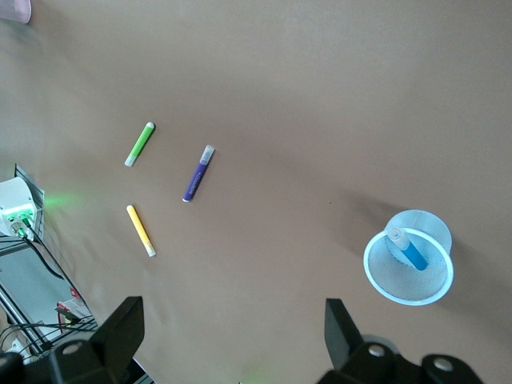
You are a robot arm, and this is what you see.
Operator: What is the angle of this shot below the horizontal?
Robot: 54°
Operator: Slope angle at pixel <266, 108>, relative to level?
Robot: 0°
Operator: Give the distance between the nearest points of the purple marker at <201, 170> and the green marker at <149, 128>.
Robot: 135 millimeters
